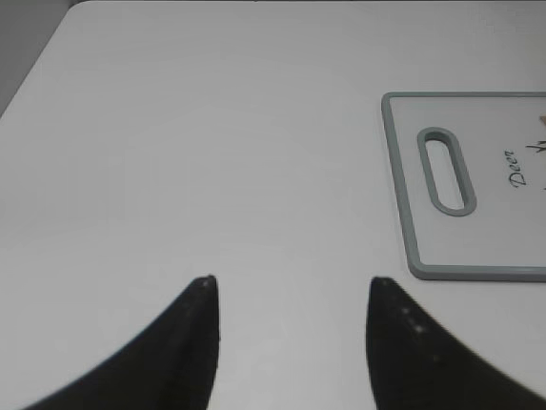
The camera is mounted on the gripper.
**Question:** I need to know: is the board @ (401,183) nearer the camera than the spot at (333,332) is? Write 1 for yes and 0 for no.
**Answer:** 0

